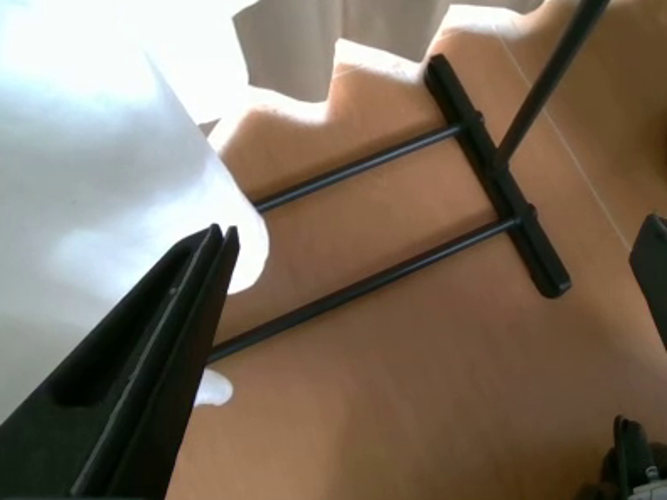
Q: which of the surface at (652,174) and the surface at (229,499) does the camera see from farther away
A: Farther: the surface at (652,174)
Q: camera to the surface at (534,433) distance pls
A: I'd estimate 698mm.
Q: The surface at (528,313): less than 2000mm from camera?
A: yes
